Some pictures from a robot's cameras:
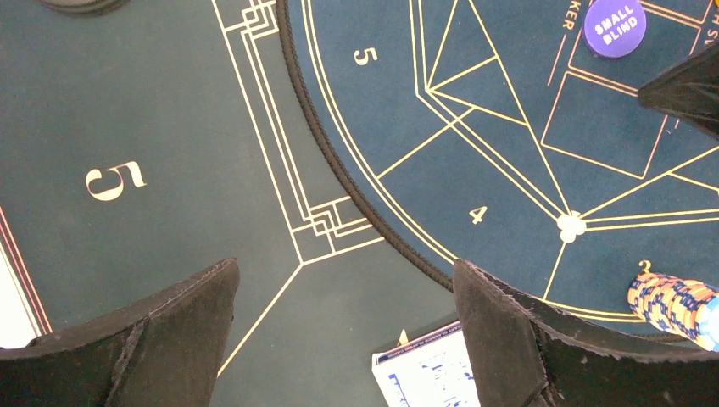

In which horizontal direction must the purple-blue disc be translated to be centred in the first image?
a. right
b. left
b.
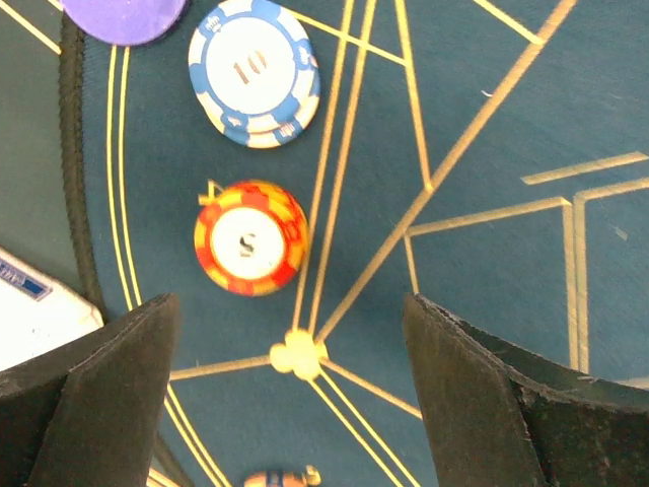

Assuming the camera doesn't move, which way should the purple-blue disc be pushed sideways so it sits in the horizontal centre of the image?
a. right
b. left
a.
